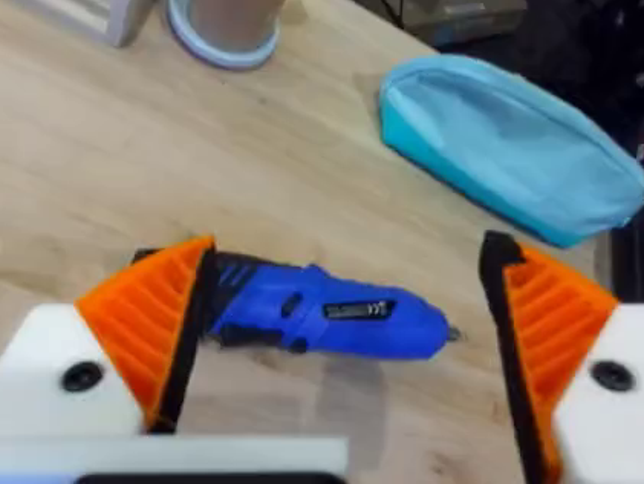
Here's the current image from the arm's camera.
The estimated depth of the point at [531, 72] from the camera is 2019 mm.
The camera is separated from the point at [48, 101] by 330 mm.
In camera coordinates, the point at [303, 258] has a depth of 373 mm.
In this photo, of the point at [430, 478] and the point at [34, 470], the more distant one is the point at [430, 478].
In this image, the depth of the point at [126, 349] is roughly 135 mm.
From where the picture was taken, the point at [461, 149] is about 418 mm away.
